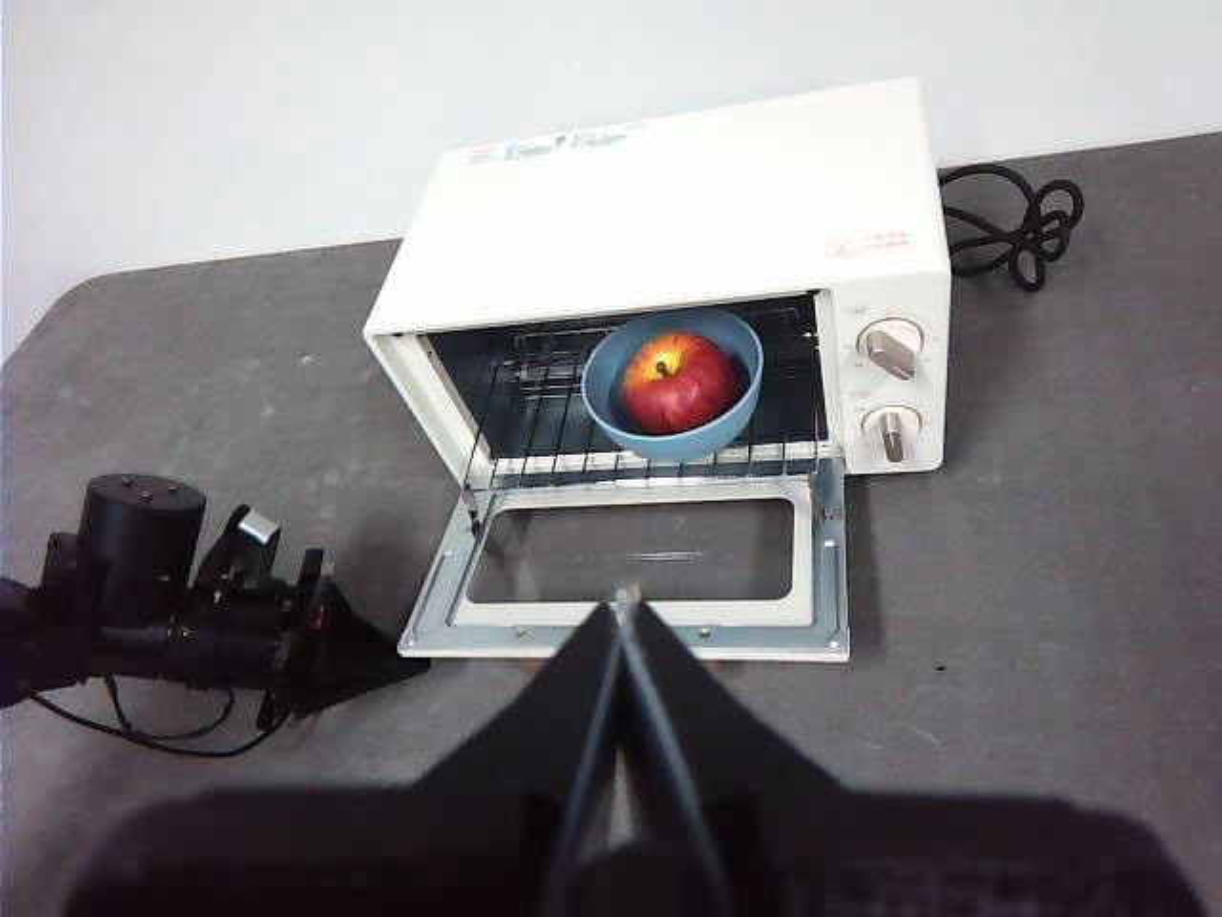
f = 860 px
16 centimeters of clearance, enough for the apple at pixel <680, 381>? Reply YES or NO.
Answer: YES
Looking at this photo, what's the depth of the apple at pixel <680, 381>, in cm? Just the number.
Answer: 53.3
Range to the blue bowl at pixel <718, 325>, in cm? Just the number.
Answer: 54.7
